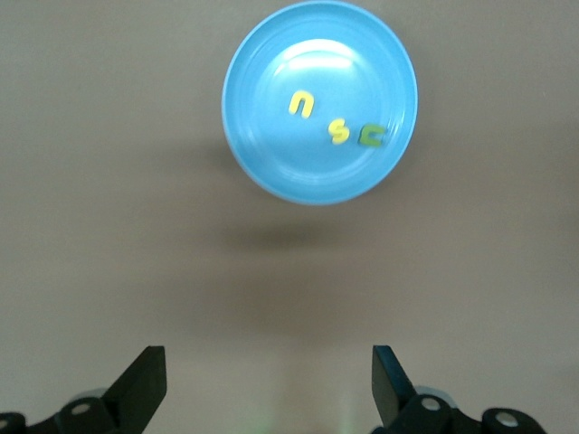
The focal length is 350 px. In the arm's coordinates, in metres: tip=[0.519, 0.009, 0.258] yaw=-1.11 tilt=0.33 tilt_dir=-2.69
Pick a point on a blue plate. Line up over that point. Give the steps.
Blue plate: pixel (320, 99)
Spot straight below the gripper: (283, 188)
Error right in the image ≈ 0.042 m
Error up in the image ≈ 0.091 m
Image right, in the arm's axes = (cos(yaw), sin(yaw)) = (cos(-1.11), sin(-1.11)) = (0.445, -0.896)
Image up, in the arm's axes = (-sin(yaw), cos(yaw)) = (0.896, 0.445)
Move = error right * image right + error up * image up = 0.042 * (0.445, -0.896) + 0.091 * (0.896, 0.445) = (0.100, 0.003) m
Goal = tip + move = (0.519, 0.009) + (0.100, 0.003) = (0.619, 0.012) m
Length of the move = sqrt(0.100^2 + 0.003^2) = 0.100 m
Lined up to begin with (within 0.02 m)? 0.100 >= 0.02, so no
